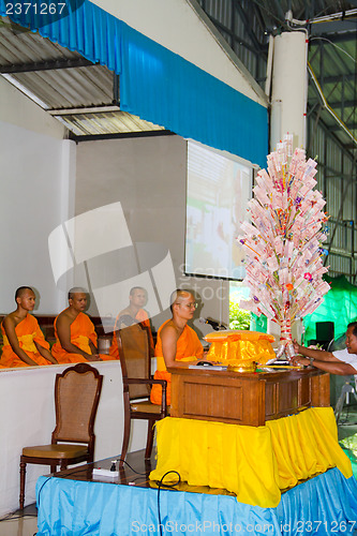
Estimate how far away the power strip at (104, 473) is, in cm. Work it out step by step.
Edge pixels: (92, 472), (118, 474)
Actual size across the line of sight: about 16.2 cm
Size in pixels = sqrt((118 - 92)^2 + (474 - 472)^2) = 26 px
Focal length: about 670 px
Distance = focal length * actual size / size in pixels = 670 * 16.2 / 26 = 417.5 cm
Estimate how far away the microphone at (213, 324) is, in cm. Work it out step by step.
Edge pixels: (201, 317), (225, 329)
Actual size across the line of sight: about 23.8 cm
Size in pixels = sqrt((225 - 201)^2 + (329 - 317)^2) = 27 px
Distance = focal length * actual size / size in pixels = 670 * 23.8 / 27 = 590.6 cm
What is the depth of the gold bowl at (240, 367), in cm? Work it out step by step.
Edge pixels: (227, 367), (257, 366)
Actual size across the line of sight: about 17.2 cm
Size in pixels = sqrt((257 - 227)^2 + (367 - 366)^2) = 30 px
Distance = focal length * actual size / size in pixels = 670 * 17.2 / 30 = 384.1 cm
